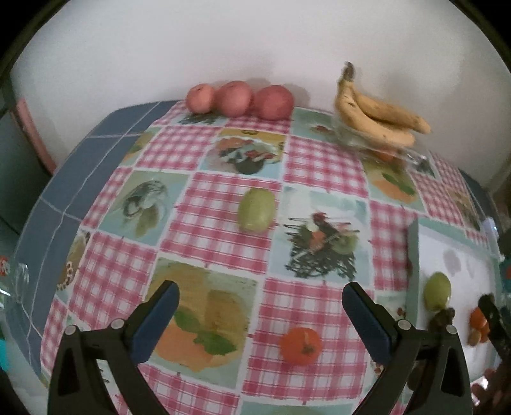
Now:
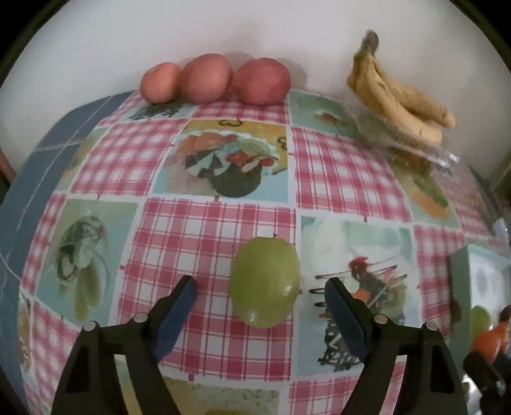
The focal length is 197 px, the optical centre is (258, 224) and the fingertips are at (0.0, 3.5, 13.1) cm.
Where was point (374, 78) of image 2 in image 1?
[344, 99]
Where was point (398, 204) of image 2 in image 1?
[359, 185]
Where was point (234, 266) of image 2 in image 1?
[240, 206]
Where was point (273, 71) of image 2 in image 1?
[280, 96]
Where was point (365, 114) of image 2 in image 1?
[340, 125]
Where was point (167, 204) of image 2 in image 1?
[208, 176]
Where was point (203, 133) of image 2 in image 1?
[231, 137]
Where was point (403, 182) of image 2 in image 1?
[371, 173]
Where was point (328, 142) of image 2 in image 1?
[314, 146]
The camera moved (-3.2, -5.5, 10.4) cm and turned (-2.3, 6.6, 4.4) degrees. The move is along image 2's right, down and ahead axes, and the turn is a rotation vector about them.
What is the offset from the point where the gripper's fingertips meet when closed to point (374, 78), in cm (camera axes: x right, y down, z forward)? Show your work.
In image 1: (344, 99)
Lens distortion: too large to triangulate
Depth by eye ≈ 14.2 cm
Right of the camera ≈ 12.7 cm
Down from the camera ≈ -16.1 cm
From the fingertips = (right, down, depth) - fingertips = (12.7, -16.1, 14.2) - (0.0, 3.5, 13.1) = (12.7, -19.6, 1.1) cm
Between the fingers? no
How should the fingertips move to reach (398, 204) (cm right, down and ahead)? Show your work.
In image 1: (359, 185)
Lens distortion: too large to triangulate
Depth by eye ≈ 16.5 cm
Right of the camera ≈ 14.4 cm
Down from the camera ≈ -2.1 cm
From the fingertips = (right, down, depth) - fingertips = (14.4, -2.1, 16.5) - (0.0, 3.5, 13.1) = (14.4, -5.6, 3.4) cm
Between the fingers? no
